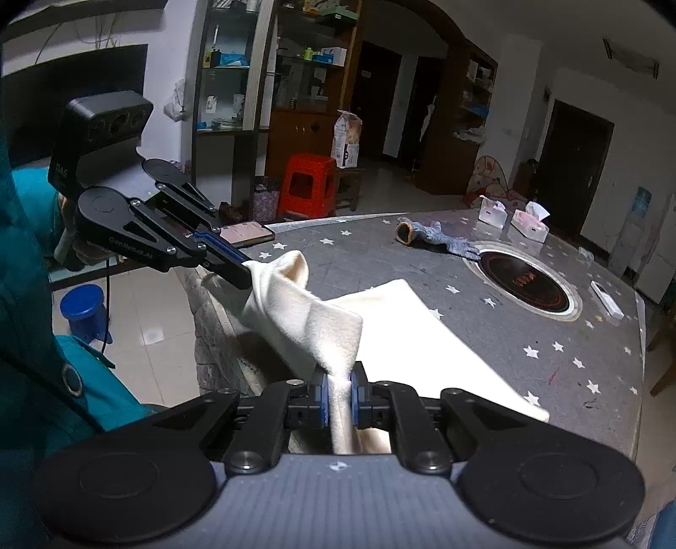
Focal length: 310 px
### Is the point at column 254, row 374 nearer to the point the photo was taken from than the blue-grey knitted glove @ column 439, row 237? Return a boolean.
True

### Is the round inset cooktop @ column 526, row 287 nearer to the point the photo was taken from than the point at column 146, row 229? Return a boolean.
False

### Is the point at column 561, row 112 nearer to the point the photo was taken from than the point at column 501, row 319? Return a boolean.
False

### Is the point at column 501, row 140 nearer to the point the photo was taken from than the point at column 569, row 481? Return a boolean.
False

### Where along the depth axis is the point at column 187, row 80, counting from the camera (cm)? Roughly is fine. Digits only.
140

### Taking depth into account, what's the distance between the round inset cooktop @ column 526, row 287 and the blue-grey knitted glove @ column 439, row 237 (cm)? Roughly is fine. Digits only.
22

